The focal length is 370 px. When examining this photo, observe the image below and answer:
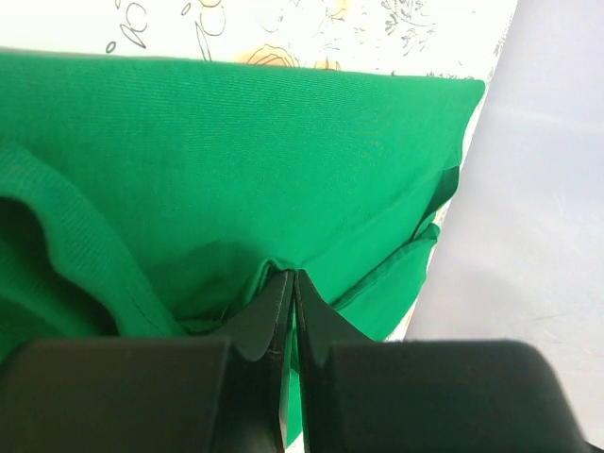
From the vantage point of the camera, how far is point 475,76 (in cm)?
41.5

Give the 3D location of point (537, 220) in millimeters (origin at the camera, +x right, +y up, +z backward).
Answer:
(376, 15, -567)

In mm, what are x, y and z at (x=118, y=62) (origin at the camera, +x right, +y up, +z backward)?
(-39, 37, -80)

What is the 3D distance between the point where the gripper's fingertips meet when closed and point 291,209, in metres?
0.033

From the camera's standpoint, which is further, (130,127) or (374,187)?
(374,187)

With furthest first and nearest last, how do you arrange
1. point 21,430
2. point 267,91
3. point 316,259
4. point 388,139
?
point 388,139
point 316,259
point 267,91
point 21,430

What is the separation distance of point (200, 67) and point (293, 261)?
115mm

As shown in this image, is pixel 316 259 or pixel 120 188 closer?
pixel 120 188

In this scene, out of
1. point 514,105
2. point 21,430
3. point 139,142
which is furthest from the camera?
point 514,105

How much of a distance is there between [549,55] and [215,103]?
0.577m

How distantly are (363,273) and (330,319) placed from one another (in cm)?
22.7

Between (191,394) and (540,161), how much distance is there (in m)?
0.642

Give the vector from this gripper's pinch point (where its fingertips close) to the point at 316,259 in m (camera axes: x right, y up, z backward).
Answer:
(0.014, 0.001, -0.067)

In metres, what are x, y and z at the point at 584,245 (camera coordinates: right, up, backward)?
(0.432, -0.024, -0.545)

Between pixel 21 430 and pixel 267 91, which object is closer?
pixel 21 430

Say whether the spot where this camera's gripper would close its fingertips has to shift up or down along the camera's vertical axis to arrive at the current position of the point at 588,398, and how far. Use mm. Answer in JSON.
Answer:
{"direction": "down", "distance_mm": 263}

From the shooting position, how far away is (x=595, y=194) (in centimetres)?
51.8

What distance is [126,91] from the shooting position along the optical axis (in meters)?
0.083

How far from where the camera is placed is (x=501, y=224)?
595 millimetres

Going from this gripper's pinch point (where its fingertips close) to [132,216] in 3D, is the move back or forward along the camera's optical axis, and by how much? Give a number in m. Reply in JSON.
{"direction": "back", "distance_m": 0.051}

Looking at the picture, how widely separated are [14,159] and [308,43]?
0.360 feet

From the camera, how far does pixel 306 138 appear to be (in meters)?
0.155

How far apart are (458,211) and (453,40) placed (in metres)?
0.379

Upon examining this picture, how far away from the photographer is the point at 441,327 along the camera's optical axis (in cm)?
71.4

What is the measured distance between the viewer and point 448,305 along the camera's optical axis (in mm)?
689

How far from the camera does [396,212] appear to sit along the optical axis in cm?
32.5

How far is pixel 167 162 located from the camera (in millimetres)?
100
